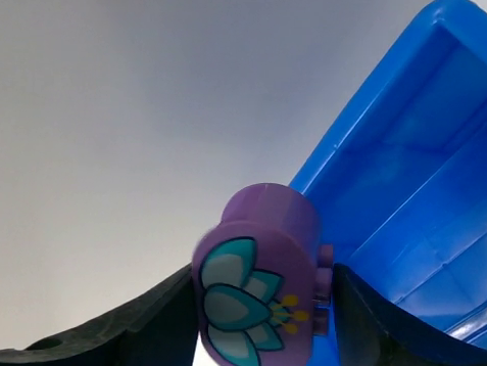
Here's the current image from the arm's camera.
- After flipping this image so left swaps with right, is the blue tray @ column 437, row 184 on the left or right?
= left
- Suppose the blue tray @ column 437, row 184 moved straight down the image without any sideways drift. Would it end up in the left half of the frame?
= no
